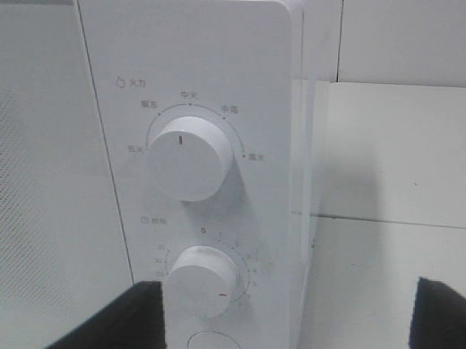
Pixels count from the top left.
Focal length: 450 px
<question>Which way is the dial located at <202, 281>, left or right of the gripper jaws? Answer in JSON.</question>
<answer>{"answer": "left"}</answer>
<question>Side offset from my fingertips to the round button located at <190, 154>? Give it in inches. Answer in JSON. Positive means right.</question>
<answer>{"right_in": -1.6}</answer>
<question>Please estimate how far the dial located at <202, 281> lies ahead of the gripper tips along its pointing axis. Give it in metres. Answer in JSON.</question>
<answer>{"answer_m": 0.105}</answer>
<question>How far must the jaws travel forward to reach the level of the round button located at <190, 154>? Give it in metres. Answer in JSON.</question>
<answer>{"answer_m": 0.095}</answer>
